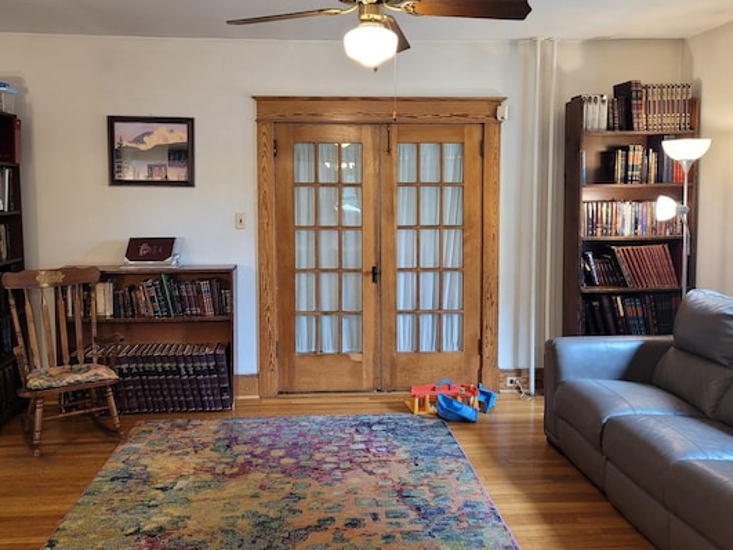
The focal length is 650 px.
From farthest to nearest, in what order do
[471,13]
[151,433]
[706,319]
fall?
[151,433], [706,319], [471,13]

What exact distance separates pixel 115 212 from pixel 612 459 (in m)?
3.51

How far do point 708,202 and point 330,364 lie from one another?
9.33 feet

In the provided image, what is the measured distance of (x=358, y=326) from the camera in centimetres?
482

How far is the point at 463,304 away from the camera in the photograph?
487 centimetres

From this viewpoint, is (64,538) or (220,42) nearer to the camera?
(64,538)

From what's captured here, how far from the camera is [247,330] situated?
15.5ft

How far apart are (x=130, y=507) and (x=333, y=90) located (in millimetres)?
2967

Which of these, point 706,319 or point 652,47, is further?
point 652,47

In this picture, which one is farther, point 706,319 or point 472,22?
point 472,22

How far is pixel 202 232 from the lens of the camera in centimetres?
463

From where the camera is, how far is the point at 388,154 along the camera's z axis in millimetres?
4664

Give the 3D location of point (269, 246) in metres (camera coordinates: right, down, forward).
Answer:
(-0.69, -0.20, 4.66)

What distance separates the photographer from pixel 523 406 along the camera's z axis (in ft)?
15.1

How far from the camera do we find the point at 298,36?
4411 millimetres

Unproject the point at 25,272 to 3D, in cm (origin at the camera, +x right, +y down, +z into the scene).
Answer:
(-207, -1, 393)

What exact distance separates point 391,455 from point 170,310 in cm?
183

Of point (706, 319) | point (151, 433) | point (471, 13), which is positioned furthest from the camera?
point (151, 433)

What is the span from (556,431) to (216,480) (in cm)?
188

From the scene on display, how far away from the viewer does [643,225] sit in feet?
14.9

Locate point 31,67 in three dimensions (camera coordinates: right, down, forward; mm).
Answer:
(-2289, -1418, 4375)

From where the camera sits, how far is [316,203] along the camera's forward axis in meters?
4.70

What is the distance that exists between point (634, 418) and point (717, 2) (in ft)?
8.06
